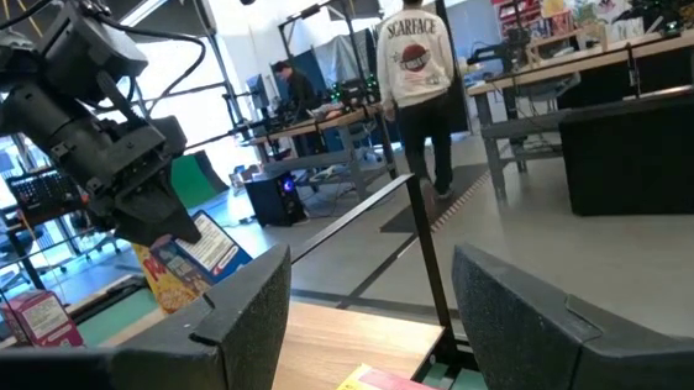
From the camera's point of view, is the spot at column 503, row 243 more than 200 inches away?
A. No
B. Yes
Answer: A
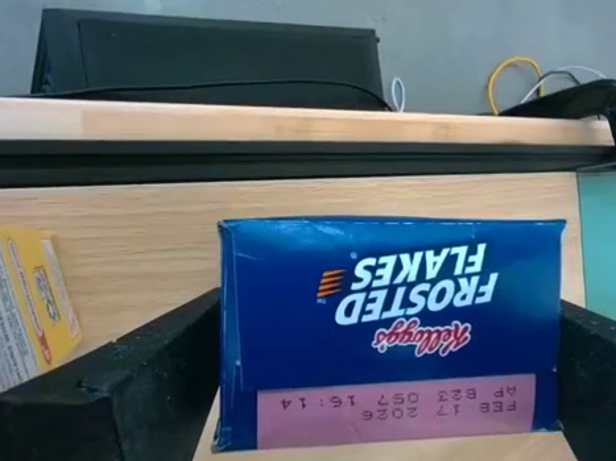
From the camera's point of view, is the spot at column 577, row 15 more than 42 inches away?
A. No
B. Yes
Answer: B
